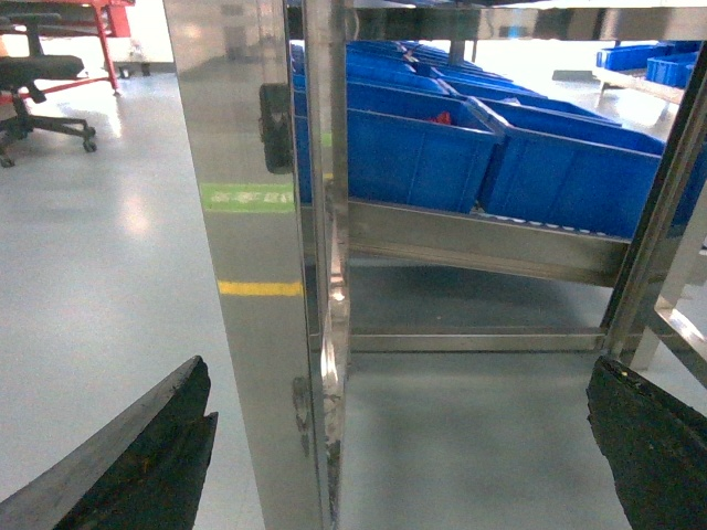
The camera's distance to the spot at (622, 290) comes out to 86.0 cm.
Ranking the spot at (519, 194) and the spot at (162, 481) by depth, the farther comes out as the spot at (519, 194).
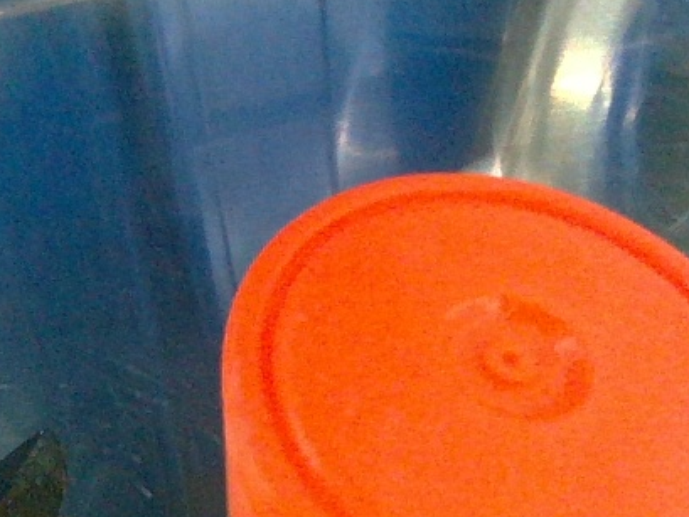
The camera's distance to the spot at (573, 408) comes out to 5.8 cm.
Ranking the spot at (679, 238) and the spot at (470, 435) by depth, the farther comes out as the spot at (679, 238).
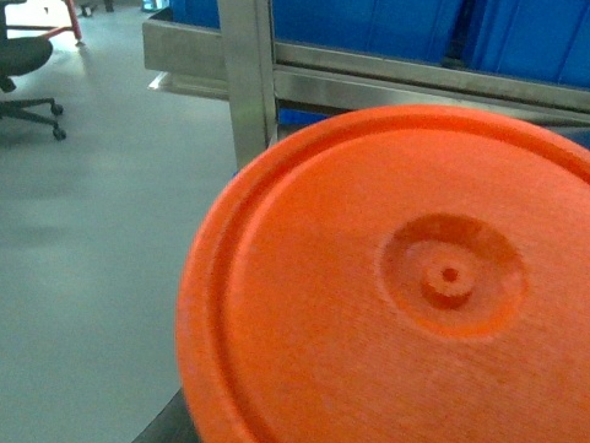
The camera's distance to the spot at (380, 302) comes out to 7.6 cm.
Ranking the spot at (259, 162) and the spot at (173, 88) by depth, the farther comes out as the spot at (173, 88).
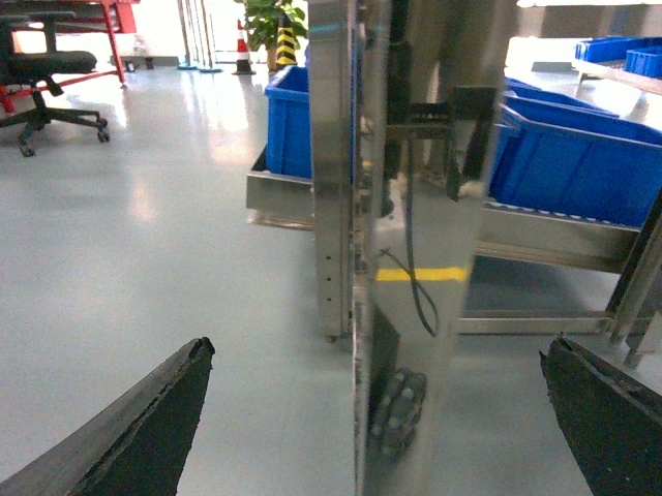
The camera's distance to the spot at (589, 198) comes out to 85.9 cm.
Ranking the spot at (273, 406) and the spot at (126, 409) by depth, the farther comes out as the spot at (273, 406).
